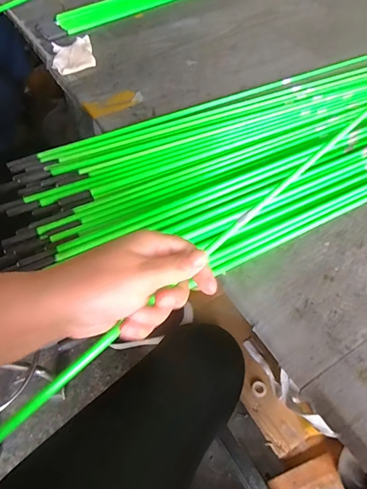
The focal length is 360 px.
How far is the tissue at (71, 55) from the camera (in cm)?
62.3
